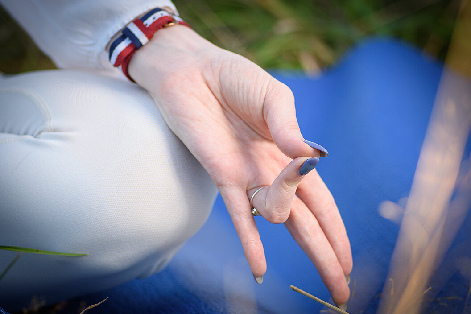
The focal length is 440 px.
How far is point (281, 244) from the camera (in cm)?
32.8
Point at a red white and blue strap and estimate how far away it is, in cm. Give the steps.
Location: (139, 36)
Edge pixels: (110, 61), (167, 11)
Apparent size = √((167 − 110)² + (61 − 11)²) = 76 px
Actual size ≈ 5.2 cm
Distance from the camera = focal length × actual size ÷ apparent size = 440 × 5.2 ÷ 76 = 30.1 cm
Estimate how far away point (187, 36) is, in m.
0.307
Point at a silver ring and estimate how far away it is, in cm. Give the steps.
Location: (251, 205)
Edge pixels: (253, 215), (259, 187)
Apparent size = √((259 − 253)² + (215 − 187)²) = 29 px
Actual size ≈ 1.6 cm
Distance from the camera = focal length × actual size ÷ apparent size = 440 × 1.6 ÷ 29 = 24.3 cm
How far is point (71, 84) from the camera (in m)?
0.285
